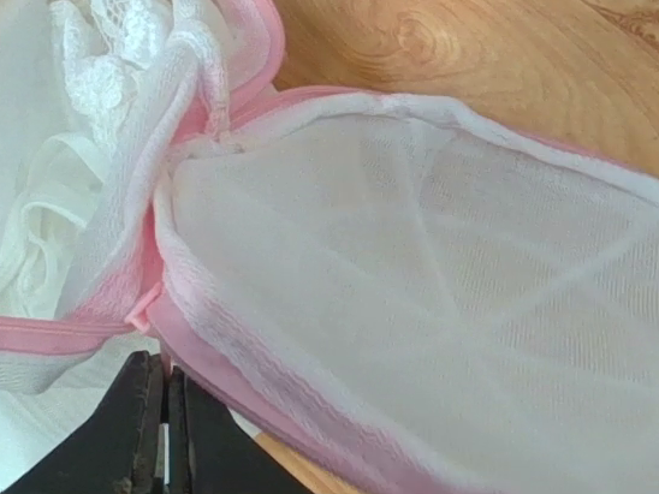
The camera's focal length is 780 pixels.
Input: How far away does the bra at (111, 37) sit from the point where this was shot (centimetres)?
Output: It's 20 centimetres away.
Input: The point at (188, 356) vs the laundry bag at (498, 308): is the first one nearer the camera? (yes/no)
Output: Yes.
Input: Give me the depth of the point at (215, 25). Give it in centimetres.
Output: It's 20 centimetres away.
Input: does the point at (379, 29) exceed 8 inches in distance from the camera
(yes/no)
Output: Yes.
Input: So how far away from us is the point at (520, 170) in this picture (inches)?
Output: Close to 9 inches.
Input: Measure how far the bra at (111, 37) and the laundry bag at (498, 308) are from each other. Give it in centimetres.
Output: The distance is about 13 centimetres.
